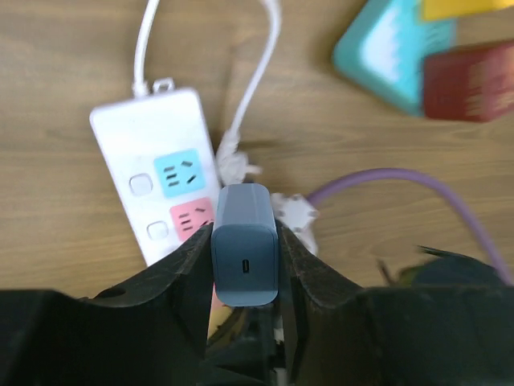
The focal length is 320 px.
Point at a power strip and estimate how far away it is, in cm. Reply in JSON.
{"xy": [152, 138], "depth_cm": 24.1}
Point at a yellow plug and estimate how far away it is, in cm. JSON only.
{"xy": [446, 11], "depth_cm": 24.0}
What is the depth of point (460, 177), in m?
0.41
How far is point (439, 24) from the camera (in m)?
0.27
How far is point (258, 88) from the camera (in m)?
0.28
